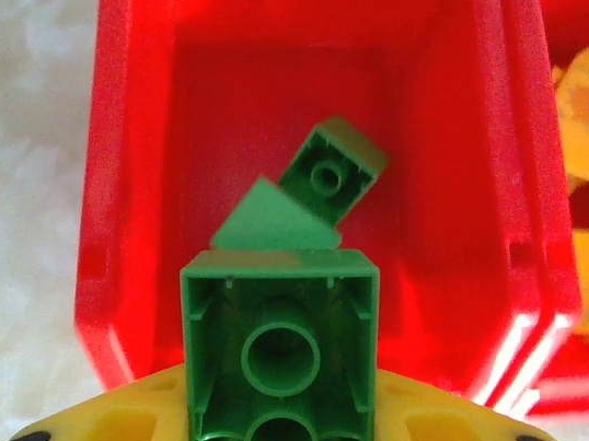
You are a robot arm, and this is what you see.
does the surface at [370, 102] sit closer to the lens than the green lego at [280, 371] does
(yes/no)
No.
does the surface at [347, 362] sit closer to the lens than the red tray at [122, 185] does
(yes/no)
Yes.
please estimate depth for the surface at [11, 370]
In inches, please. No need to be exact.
About 7 in.
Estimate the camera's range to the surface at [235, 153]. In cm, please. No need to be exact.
About 20 cm.
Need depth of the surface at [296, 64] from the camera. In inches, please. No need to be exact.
About 8 in.
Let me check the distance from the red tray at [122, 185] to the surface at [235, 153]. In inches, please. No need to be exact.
About 3 in.
